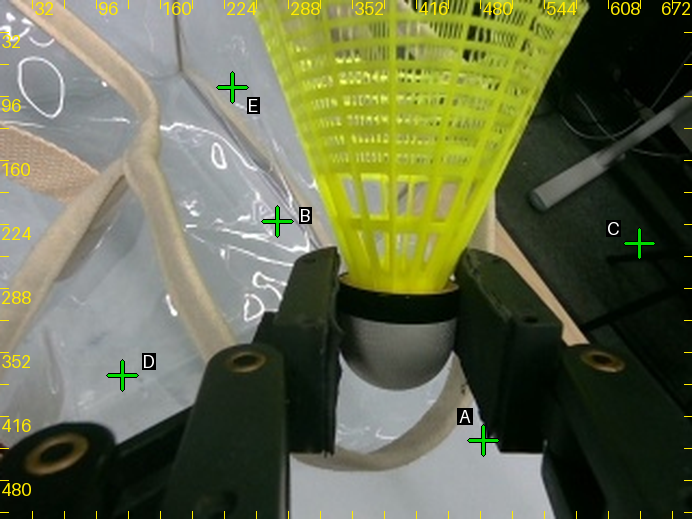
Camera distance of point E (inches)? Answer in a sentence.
Looking through the camera, point E is about 14.3 in away.
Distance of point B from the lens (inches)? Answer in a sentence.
Looking through the camera, point B is about 13.2 in away.
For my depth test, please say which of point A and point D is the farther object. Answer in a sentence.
Of point A and point D, the one farther from the camera is point A.
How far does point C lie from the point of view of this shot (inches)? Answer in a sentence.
The distance from the camera to point C is 56.8 in.
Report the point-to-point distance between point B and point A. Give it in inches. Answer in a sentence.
The distance separating point B and point A is roughly 8.2 in.
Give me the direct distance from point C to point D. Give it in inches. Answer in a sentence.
The Euclidean distance from point C to point D measures 62.0 in.
